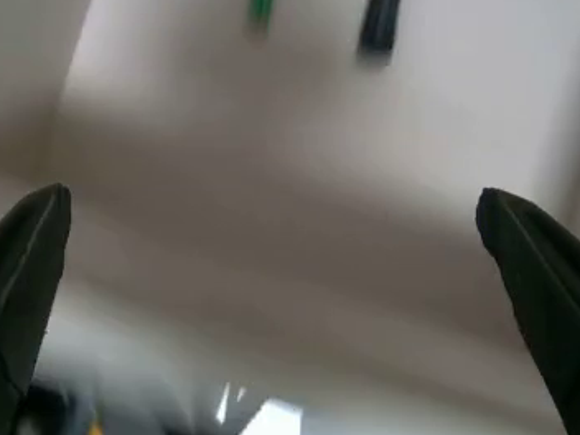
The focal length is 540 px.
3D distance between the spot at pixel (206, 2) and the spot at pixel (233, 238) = 6.0 inches
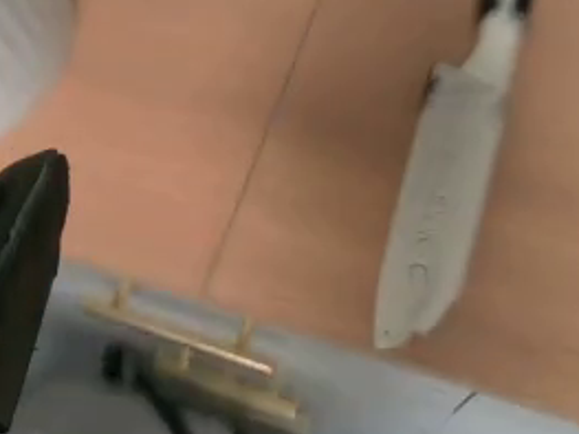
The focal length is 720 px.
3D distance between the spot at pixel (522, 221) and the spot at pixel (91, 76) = 10.2 inches
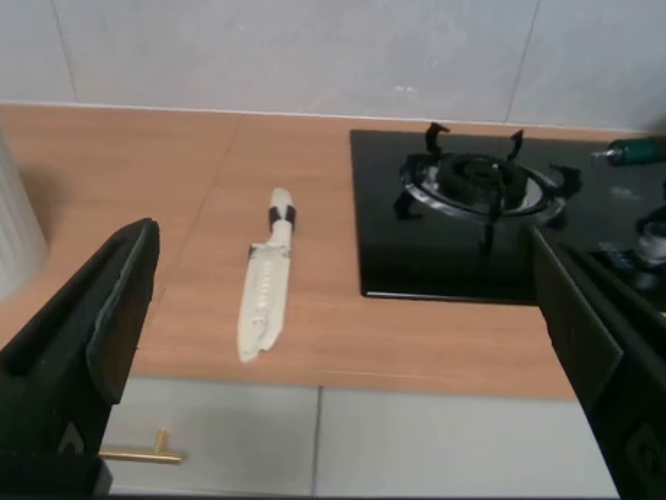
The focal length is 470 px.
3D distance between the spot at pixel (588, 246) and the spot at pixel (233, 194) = 16.7 inches
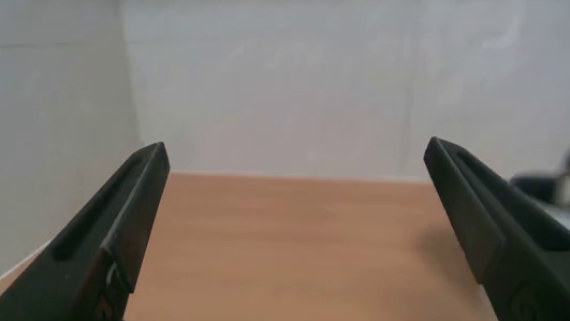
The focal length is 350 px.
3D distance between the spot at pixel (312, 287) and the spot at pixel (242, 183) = 18.9 inches
